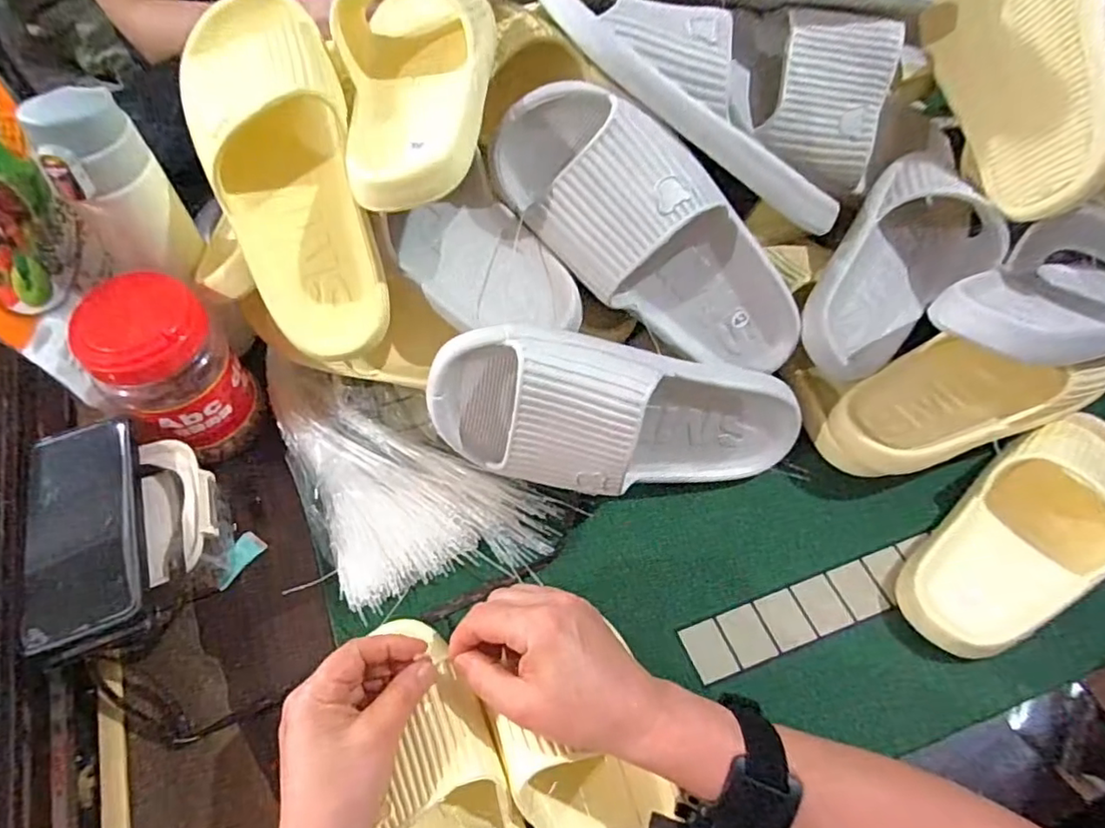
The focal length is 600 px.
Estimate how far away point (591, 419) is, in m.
0.38
